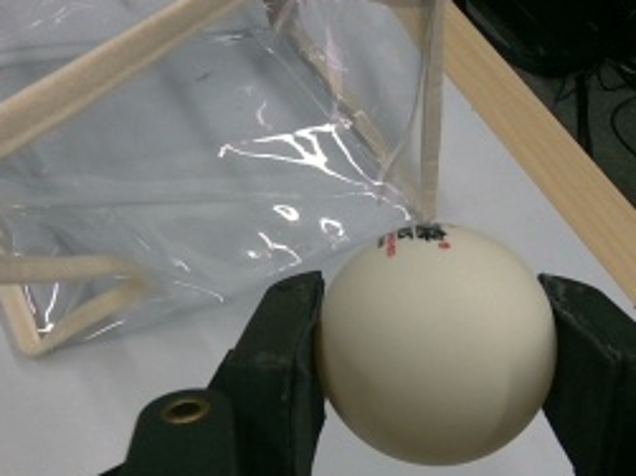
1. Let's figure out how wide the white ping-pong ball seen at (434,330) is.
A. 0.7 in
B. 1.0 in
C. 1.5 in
C
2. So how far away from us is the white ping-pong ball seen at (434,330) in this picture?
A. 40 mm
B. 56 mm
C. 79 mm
C
